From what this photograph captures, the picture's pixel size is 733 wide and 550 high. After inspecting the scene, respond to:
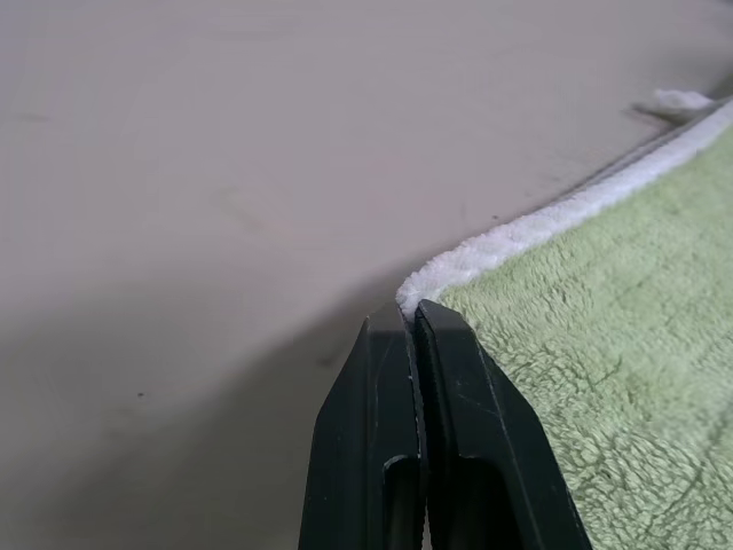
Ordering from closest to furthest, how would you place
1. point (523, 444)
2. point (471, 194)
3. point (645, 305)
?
point (523, 444)
point (645, 305)
point (471, 194)

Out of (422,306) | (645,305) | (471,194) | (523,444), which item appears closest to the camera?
(523,444)

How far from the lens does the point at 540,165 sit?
0.604ft

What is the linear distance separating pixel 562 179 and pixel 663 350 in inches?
3.38

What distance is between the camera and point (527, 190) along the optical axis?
0.559 ft

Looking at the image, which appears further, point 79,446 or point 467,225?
point 467,225

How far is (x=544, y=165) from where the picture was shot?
18.4 cm

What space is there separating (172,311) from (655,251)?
0.475 feet

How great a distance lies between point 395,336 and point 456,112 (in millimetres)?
157

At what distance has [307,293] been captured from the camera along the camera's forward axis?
129mm

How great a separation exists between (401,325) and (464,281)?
0.037 m

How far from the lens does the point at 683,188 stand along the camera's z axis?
16.5 centimetres

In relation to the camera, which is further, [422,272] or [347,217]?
[347,217]

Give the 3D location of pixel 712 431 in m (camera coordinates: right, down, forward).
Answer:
(0.076, 0.034, 0.099)

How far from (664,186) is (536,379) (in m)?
0.111

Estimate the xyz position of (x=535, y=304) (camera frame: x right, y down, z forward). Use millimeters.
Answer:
(42, 6, 112)

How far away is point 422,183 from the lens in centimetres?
16.8

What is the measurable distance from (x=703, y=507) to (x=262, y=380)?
0.096 m

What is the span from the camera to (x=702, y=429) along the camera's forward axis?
99 mm

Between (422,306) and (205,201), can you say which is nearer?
(422,306)

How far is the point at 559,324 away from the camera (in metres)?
0.110

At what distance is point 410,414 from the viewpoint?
0.207 feet

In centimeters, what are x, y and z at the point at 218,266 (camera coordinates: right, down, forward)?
(-4.3, -0.4, 13.2)
